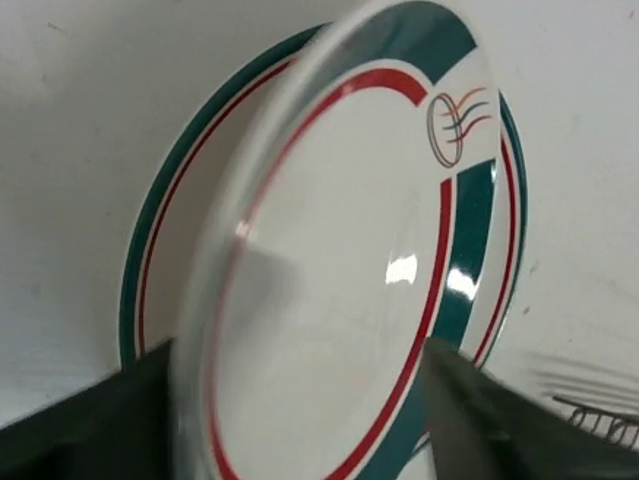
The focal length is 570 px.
real distance the point at column 127, row 150 to the point at column 458, row 302 (inches): 5.8
measured depth of the point at column 19, row 54 (inches): 6.1
the point at column 53, row 289 depth estimate (inches): 6.8
farther object (the point at column 458, row 302 | the point at column 145, row 303): point at column 458, row 302
